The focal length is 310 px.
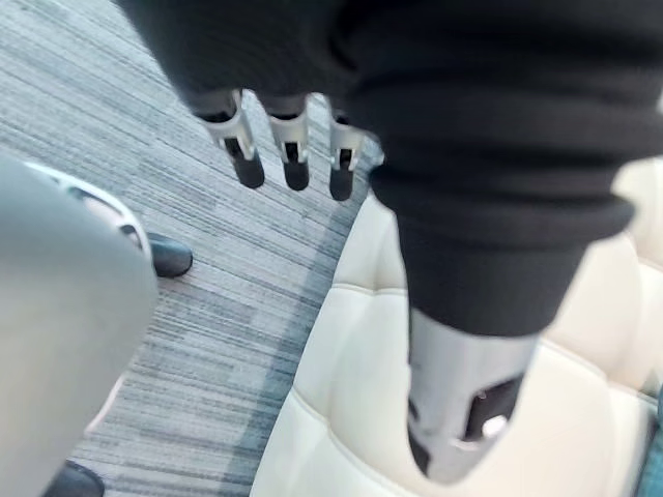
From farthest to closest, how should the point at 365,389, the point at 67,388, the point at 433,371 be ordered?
the point at 365,389 > the point at 67,388 > the point at 433,371

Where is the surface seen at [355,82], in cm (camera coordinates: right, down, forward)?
(0.3, -3.6, 6.4)

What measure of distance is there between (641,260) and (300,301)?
51.8cm

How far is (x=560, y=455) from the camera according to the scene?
0.317 m

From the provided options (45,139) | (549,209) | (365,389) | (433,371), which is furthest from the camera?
(45,139)

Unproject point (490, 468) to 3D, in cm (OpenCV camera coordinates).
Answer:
(13.7, 19.0, 28.1)

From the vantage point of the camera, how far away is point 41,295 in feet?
0.438

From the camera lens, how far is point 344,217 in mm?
654

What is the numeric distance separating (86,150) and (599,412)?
0.769m

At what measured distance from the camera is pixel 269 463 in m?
0.462

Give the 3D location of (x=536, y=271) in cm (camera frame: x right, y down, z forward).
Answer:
(4.1, 0.3, 6.5)

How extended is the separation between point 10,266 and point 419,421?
164 millimetres

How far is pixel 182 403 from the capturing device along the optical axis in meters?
0.518

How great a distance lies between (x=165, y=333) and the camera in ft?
1.684

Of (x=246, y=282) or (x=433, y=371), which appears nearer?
(x=433, y=371)

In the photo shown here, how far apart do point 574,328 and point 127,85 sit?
71.2cm

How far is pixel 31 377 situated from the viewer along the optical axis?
0.131 m

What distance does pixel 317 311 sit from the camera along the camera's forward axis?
620 millimetres

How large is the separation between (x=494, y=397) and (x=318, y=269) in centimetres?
54.9

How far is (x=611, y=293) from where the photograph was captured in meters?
0.370

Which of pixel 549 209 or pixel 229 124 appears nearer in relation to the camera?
pixel 549 209

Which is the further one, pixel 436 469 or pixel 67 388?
pixel 67 388

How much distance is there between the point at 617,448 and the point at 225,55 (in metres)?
0.535
